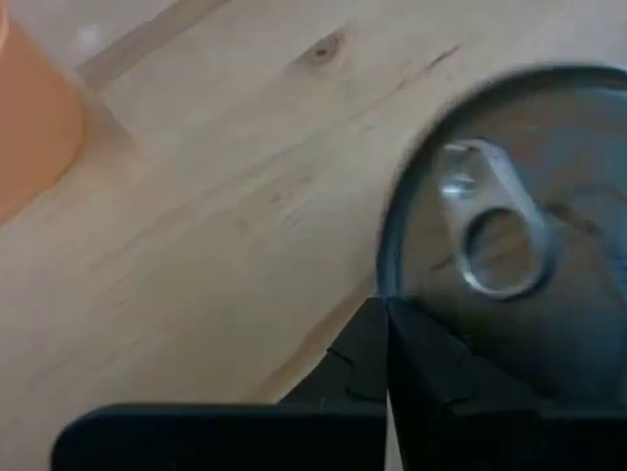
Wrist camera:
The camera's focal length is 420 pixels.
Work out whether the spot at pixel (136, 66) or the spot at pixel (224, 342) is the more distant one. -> the spot at pixel (136, 66)
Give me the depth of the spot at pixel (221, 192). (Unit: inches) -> 5.3 in
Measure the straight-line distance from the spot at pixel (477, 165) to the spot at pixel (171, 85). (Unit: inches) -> 3.9 in
